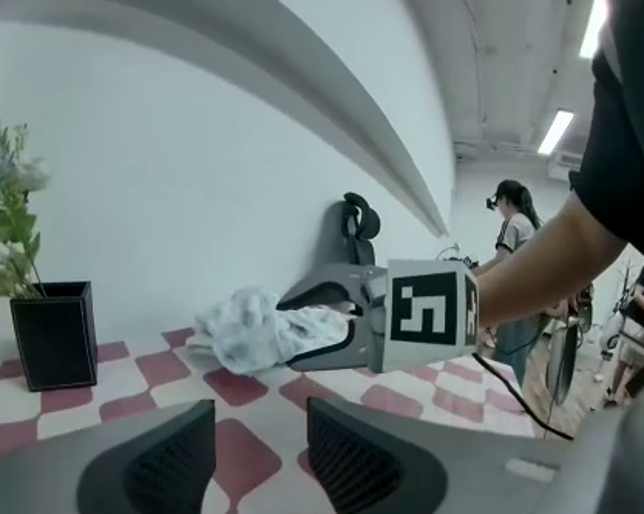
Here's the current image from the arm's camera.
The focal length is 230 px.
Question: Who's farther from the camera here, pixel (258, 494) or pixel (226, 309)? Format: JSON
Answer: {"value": "pixel (226, 309)"}

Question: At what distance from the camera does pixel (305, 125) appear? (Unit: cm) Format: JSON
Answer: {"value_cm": 73.1}

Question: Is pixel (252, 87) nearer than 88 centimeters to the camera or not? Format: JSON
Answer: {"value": true}

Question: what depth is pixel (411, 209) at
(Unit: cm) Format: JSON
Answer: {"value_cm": 208.1}

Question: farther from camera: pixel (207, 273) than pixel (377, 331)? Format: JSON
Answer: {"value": true}

